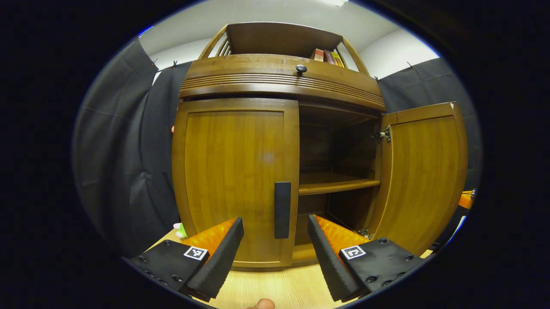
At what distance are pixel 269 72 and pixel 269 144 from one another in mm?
197

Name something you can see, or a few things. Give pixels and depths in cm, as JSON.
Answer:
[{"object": "brown wooden double-door shoe cabinet", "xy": [279, 82], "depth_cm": 27.0}]

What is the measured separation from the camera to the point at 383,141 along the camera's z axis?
0.36 m

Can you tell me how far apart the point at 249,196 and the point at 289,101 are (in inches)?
9.73

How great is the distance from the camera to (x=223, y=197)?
260 millimetres

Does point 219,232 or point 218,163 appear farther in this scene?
point 218,163

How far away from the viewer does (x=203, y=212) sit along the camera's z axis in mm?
251

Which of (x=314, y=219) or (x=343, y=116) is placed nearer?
(x=314, y=219)

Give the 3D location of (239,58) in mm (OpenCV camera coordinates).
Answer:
(-87, -279, 254)

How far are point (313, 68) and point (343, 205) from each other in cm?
64.7

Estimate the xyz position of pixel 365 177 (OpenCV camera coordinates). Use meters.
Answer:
(0.351, 0.095, 0.440)

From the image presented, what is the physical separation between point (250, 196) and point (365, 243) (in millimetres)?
236

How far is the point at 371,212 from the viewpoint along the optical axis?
0.38 m

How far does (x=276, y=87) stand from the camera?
269mm

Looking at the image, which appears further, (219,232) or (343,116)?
(343,116)

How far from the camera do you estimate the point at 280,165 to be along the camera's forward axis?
10.94 inches

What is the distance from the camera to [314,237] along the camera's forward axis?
0.354ft

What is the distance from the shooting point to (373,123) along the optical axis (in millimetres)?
396
